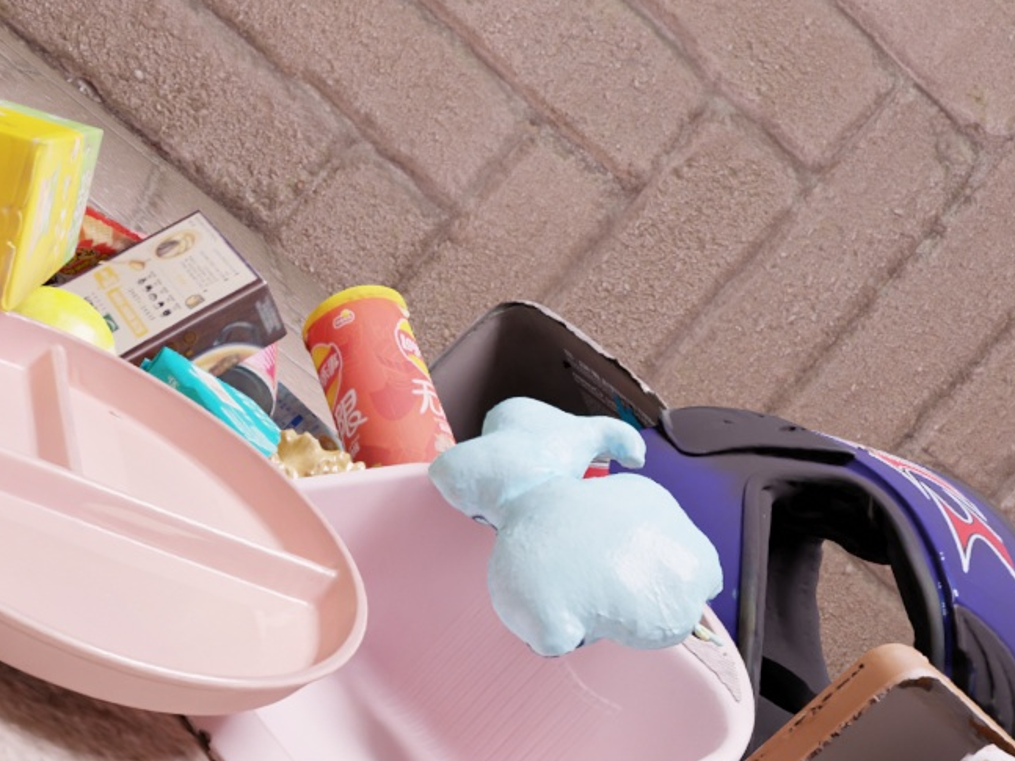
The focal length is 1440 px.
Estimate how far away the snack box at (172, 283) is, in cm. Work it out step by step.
Opposite edges: (115, 352), (259, 274)
Real size: about 9.7 cm
Size in the image = sqrt((259 - 115)^2 + (352 - 274)^2) = 164 px
Depth = focal length * real size / size in the image = 1440 * 9.7 / 164 = 85.2 cm
